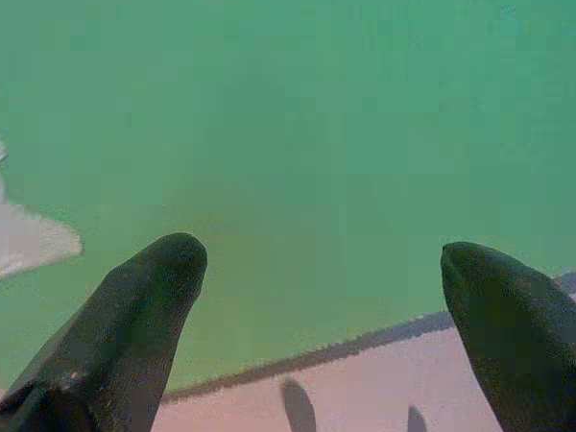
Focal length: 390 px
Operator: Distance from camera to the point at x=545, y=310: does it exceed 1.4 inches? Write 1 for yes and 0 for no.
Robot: 1
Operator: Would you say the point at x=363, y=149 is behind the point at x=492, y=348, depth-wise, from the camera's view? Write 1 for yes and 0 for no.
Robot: 1
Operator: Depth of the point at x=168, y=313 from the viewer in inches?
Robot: 3.1 inches.
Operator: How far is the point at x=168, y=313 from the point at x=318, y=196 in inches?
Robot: 3.3 inches.
